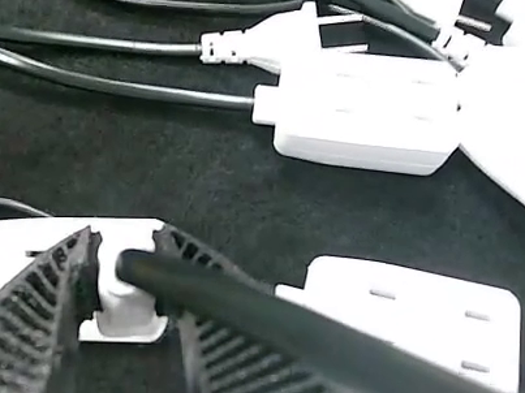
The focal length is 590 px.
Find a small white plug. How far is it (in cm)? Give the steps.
Position in the image: (283, 37)
Endpoints: (210, 63), (360, 16)
Span in pixels = √((360 - 210)² + (63 - 16)²) = 157 px
Real span ≈ 5.2 cm
Depth = focal length × real span / span in pixels = 590 × 5.2 / 157 = 19.5 cm
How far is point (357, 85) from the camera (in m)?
0.168
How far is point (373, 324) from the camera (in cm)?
14.0
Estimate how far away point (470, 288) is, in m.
0.143
